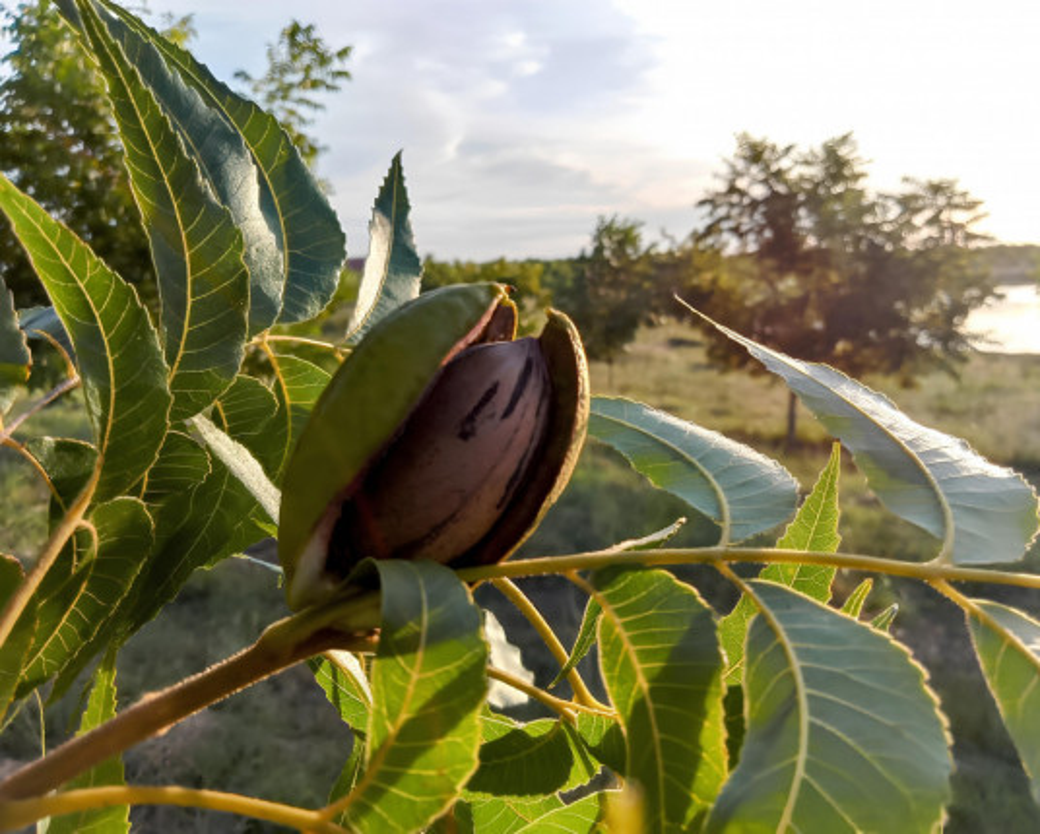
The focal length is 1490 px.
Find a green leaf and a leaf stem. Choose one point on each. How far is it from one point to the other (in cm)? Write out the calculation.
Green leaf: pixel (916, 464), depth ≈ 21.4 cm
Leaf stem: pixel (546, 639), depth ≈ 22.7 cm
Gap across the image ≈ 6.0 cm
Depth gap = 22.7 − 21.4 = 1.3 cm
Straight-line distance = √(gap across the image² + depth gap²) = √(6.0² + 1.3²) = 6.1 cm
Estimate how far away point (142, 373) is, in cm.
19.8
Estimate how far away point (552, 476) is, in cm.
19.0
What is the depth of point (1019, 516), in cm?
21.0
